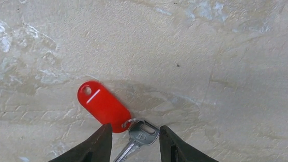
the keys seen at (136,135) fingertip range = 20 mm
